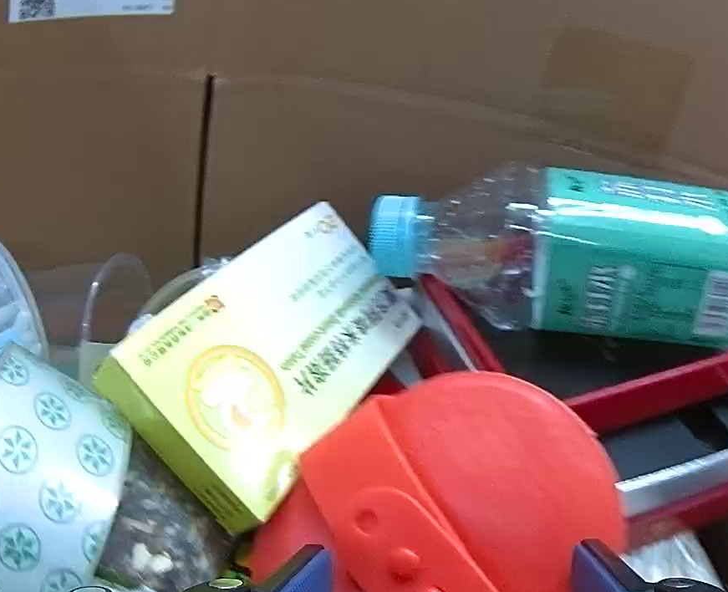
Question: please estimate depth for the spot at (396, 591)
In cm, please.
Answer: The camera is 15.2 cm from the spot at (396, 591).

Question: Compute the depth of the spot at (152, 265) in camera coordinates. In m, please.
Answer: Depth: 0.289 m.

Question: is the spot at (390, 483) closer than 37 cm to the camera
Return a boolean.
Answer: True

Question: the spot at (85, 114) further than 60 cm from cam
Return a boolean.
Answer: False

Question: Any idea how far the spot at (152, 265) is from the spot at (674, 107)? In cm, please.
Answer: Best guess: 25.5 cm.

